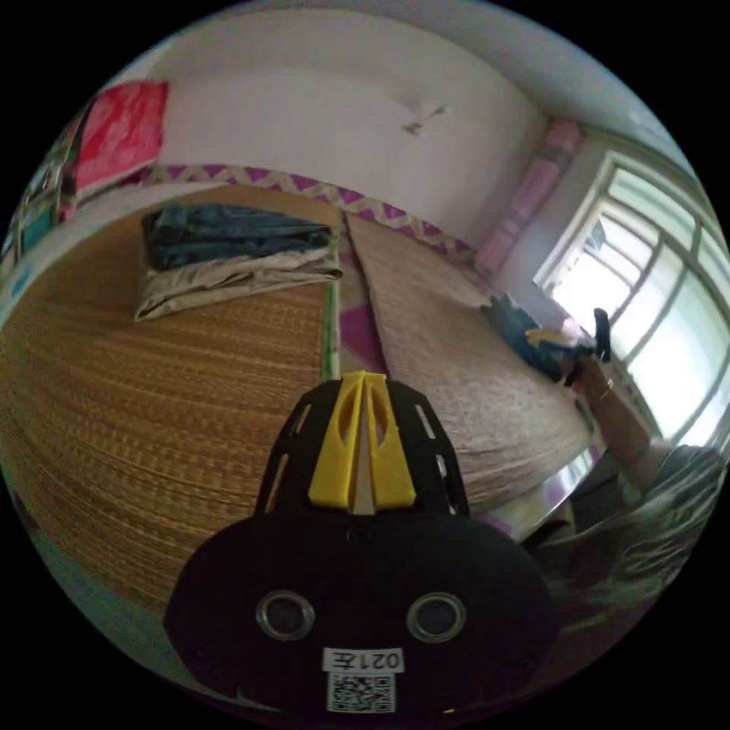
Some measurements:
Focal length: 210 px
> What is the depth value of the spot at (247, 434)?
258 millimetres
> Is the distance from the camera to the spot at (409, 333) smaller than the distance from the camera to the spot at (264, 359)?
nope
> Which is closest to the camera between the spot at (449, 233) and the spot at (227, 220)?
the spot at (227, 220)
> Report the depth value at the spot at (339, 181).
1803 millimetres
